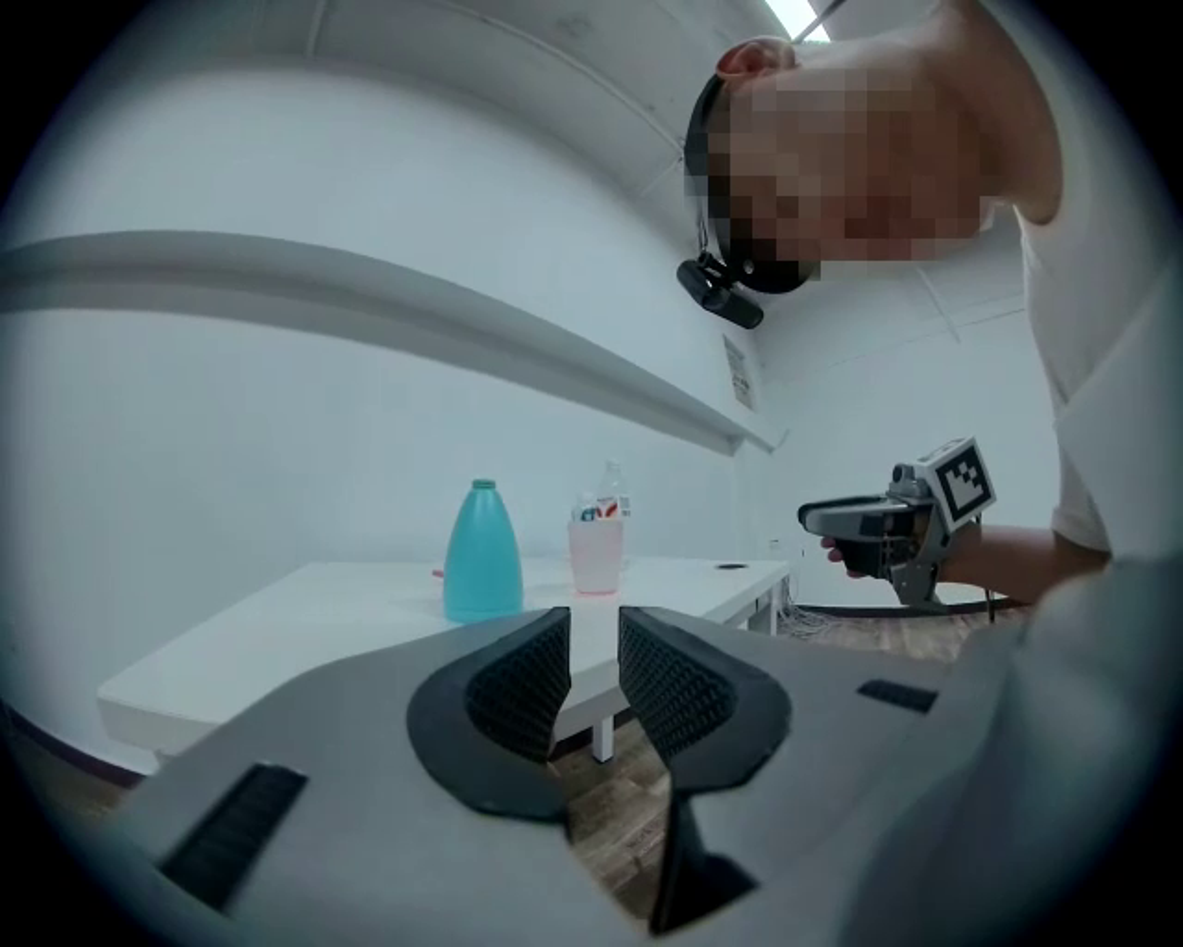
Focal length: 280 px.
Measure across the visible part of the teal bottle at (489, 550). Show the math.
Actual size ~ 7.1 cm
Endpoints: (445, 553), (517, 549)
Apparent size = sqrt((517 - 445)**2 + (553 - 549)**2) = 72 px
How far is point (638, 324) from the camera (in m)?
1.12
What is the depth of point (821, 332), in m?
1.88
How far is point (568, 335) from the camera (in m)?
0.88
